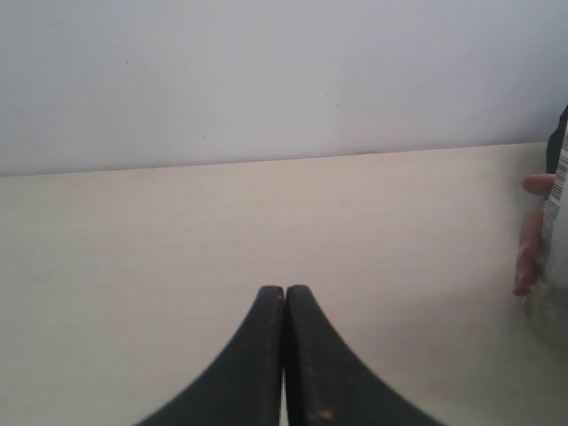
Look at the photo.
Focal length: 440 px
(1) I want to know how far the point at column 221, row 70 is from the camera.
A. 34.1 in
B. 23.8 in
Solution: B
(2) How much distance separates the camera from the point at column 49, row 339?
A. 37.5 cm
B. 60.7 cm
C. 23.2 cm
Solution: A
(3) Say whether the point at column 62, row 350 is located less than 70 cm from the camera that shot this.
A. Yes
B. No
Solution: A
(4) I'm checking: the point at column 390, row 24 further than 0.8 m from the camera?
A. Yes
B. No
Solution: B
